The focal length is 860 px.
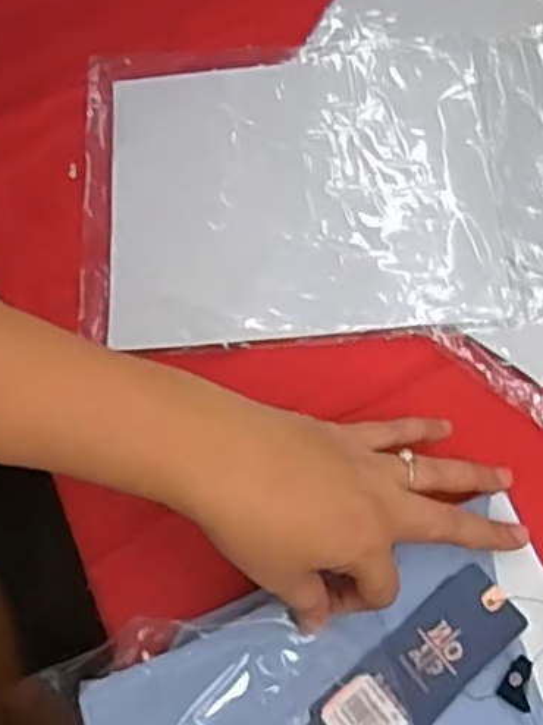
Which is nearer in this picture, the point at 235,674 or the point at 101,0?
the point at 235,674

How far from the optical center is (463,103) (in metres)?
0.580

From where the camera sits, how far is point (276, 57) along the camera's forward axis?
0.611 meters

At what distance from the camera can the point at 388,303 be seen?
0.546 m

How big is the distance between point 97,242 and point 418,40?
0.270m

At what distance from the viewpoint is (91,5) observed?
0.638m

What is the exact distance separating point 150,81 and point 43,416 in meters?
0.337

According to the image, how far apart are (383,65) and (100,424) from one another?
36.1 centimetres

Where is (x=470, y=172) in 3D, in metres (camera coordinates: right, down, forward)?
(0.135, -0.130, 0.568)

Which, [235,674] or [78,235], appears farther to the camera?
[78,235]

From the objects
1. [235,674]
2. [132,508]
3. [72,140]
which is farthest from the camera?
[72,140]

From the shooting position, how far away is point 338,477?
1.342ft

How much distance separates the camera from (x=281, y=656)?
0.481 meters

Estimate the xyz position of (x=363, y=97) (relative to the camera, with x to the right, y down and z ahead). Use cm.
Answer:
(6.5, -18.8, 59.0)

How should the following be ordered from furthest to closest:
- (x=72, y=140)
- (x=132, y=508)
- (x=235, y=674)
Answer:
1. (x=72, y=140)
2. (x=132, y=508)
3. (x=235, y=674)

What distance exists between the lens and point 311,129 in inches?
23.15

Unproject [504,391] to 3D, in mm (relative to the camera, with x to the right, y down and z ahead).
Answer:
(143, 16, 523)

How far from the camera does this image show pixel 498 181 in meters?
0.565

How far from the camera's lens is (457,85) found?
58.3cm

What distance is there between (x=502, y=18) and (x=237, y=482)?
1.336ft

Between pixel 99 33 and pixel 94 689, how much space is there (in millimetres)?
442

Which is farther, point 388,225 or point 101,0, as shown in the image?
point 101,0

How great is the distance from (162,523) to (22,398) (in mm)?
205
